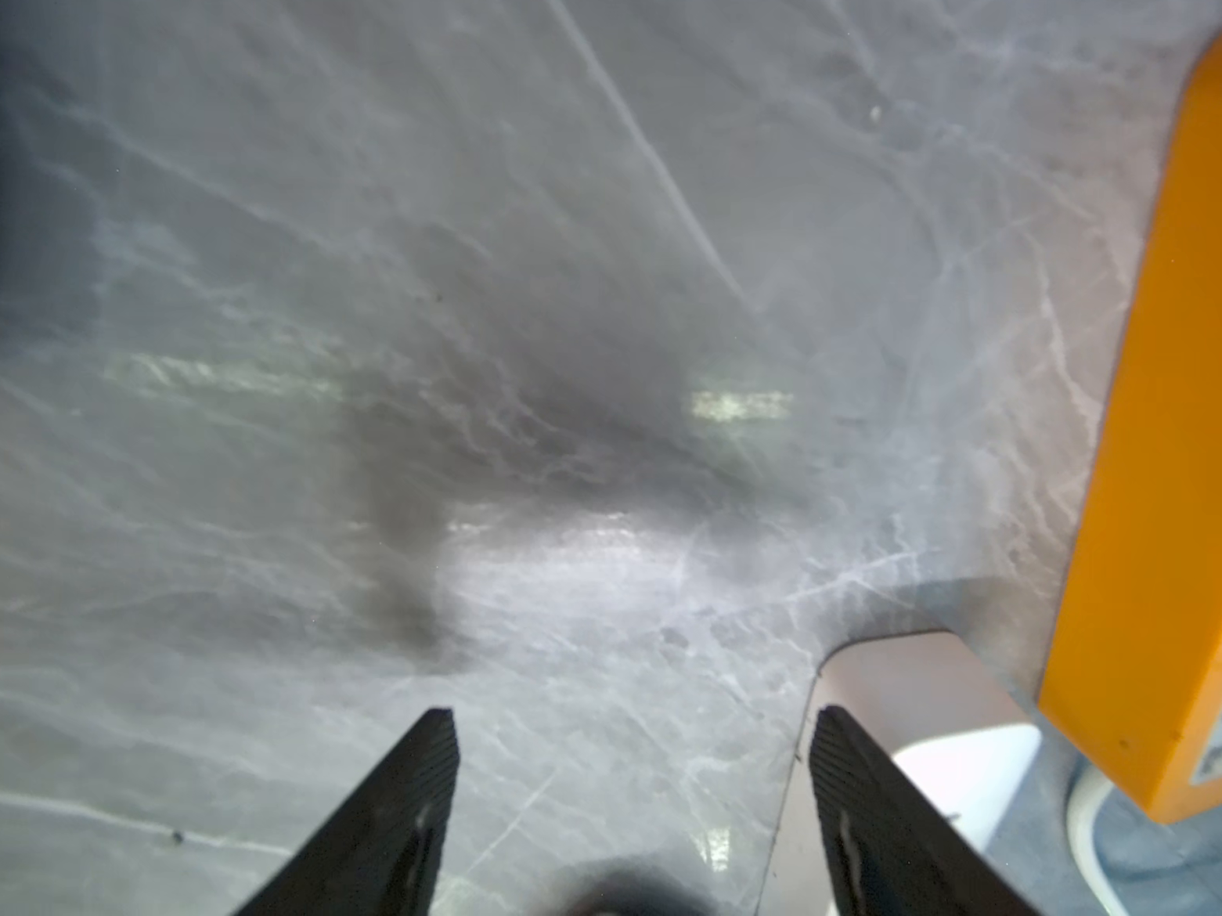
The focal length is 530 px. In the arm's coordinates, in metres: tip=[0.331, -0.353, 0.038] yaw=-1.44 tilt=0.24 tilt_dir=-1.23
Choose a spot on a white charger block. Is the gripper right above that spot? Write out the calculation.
White charger block: pixel (913, 686)
Where the gripper would land: (618, 652)
Error right in the picture ≈ 0.063 m
Error up in the picture ≈ -0.009 m
Picture right, in the arm's axes = (cos(yaw), sin(yaw)) = (cos(-1.44), sin(-1.44)) = (0.130, -0.991)
Picture up, in the arm's axes = (-sin(yaw), cos(yaw)) = (0.991, 0.130)
Move = error right × picture right + error up × picture up = 0.063 × (0.130, -0.991) + (-0.009) × (0.991, 0.130) = (-0.001, -0.064) m
Goal = tip + move = (0.331, -0.353) + (-0.001, -0.064) = (0.330, -0.417) m
Length of the move = √((-0.001)² + (-0.064)²) = 0.064 m
Lined up (within 0.02 m)? 0.064 ≥ 0.02, so no
